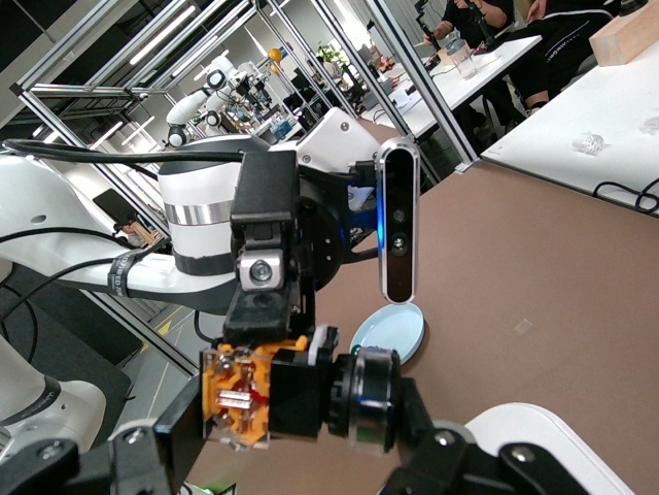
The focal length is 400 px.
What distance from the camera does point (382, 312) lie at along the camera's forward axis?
923mm

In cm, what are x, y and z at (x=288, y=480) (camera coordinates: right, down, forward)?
(-8.2, 43.5, 74.6)

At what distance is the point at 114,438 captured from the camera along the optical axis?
11.1 cm

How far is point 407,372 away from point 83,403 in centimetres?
57.4

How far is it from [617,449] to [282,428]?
0.513m

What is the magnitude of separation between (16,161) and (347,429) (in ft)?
1.322

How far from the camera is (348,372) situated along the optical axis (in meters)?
0.127

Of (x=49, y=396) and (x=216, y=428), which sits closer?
(x=216, y=428)

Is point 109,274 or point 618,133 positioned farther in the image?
point 618,133

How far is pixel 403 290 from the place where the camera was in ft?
0.755

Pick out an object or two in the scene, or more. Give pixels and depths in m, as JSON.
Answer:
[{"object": "small orange-capped switch", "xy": [240, 397], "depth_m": 0.124}]

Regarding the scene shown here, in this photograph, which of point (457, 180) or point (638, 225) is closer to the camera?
point (638, 225)

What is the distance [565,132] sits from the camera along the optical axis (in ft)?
3.410

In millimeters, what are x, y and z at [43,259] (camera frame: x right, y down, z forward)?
(-263, 9, 360)

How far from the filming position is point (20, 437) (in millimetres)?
593

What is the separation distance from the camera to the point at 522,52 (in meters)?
1.807

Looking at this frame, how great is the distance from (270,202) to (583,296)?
657mm

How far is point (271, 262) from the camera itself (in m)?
0.148
